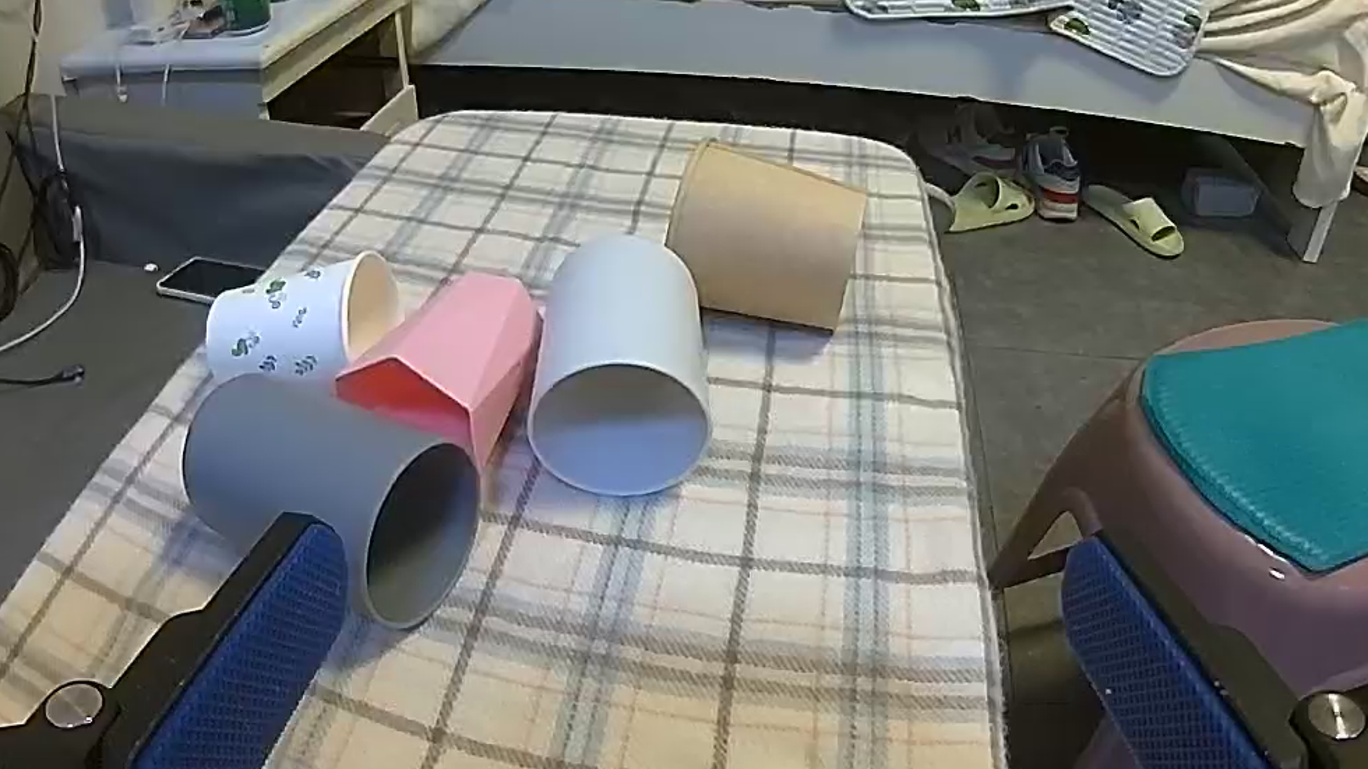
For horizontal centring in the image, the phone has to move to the right.
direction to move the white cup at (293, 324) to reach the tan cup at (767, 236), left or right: right
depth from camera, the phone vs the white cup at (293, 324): farther
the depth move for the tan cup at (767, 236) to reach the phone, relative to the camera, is farther
